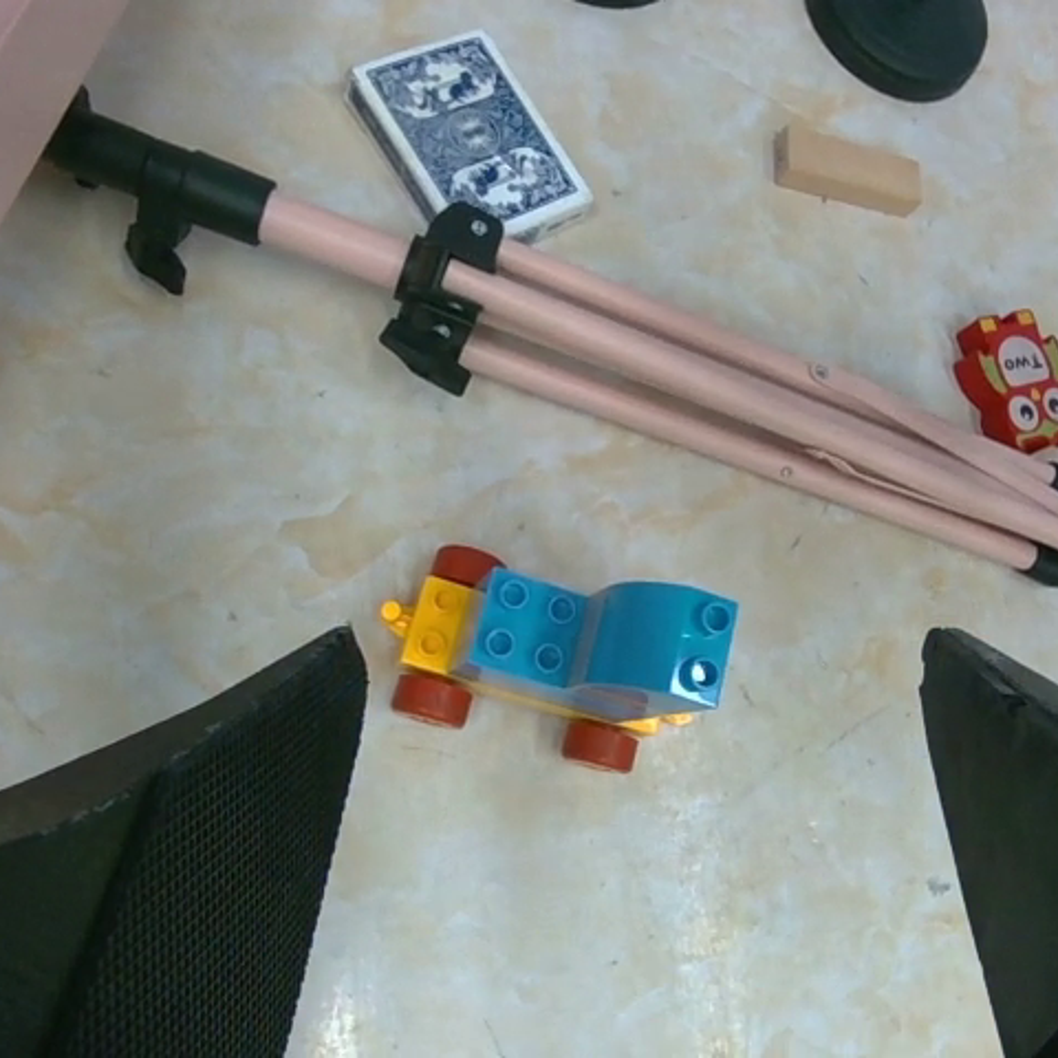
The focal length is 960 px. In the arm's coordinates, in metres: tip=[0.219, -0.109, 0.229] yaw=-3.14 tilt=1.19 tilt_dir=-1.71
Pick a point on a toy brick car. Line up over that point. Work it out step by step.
Toy brick car: pixel (576, 646)
Spot straight below the gripper: (440, 749)
Offset right in the picture ~ 0.031 m
Offset up in the picture ~ 0.028 m
Picture right, in the arm's axes = (cos(yaw), sin(yaw)) = (cos(-3.14), sin(-3.14)) = (-1.000, -0.002)
Picture up, in the arm's axes = (-sin(yaw), cos(yaw)) = (0.002, -1.000)
Move = offset right * picture right + offset up * picture up = 0.031 * (-1.000, -0.002) + 0.028 * (0.002, -1.000) = (-0.031, -0.028) m
New position = tip + move = (0.219, -0.109) + (-0.031, -0.028) = (0.188, -0.137) m
Distance to move = sqrt((-0.031)**2 + (-0.028)**2) = 0.042 m
Lined up already (within 0.02 m)? 0.042 >= 0.02, so no
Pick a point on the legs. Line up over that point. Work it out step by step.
Legs: pixel (686, 375)
Spot straight below the gripper: (440, 749)
Offset right in the picture ~ 0.077 m
Offset up in the picture ~ 0.139 m
Picture right, in the arm's axes = (cos(yaw), sin(yaw)) = (cos(-3.14), sin(-3.14)) = (-1.000, -0.002)
Picture up, in the arm's axes = (-sin(yaw), cos(yaw)) = (0.002, -1.000)
Move = offset right * picture right + offset up * picture up = 0.077 * (-1.000, -0.002) + 0.139 * (0.002, -1.000) = (-0.077, -0.139) m
New position = tip + move = (0.219, -0.109) + (-0.077, -0.139) = (0.142, -0.248) m
Distance to move = sqrt((-0.077)**2 + (-0.139)**2) = 0.159 m
Lined up already (within 0.02 m)? 0.159 >= 0.02, so no
